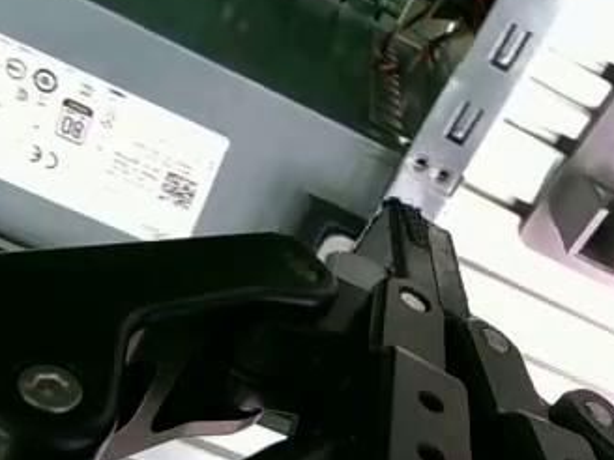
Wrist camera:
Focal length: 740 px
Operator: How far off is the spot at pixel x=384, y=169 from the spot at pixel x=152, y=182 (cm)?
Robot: Straight line: 6.9 centimeters.
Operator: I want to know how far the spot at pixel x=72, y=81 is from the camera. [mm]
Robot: 214 millimeters.
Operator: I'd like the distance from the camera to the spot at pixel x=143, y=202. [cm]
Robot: Estimated at 22.8 centimeters.
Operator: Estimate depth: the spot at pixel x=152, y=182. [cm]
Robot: I'd say 22.5 centimeters.
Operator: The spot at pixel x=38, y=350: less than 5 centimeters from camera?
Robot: No
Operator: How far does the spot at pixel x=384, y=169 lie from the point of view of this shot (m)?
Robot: 0.215 meters from the camera.
